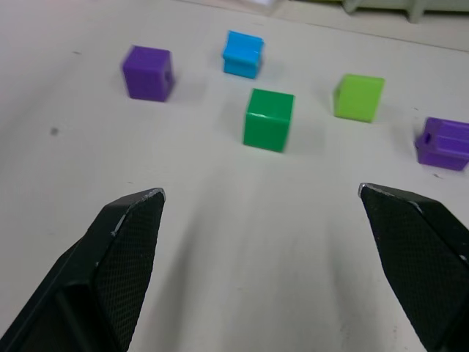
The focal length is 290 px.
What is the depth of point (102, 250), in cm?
6.0
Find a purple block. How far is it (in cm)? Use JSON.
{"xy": [147, 69], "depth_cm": 21.8}
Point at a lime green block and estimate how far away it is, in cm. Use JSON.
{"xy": [357, 95], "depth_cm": 22.9}
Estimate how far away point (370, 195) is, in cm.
9.8
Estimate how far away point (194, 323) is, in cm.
14.0
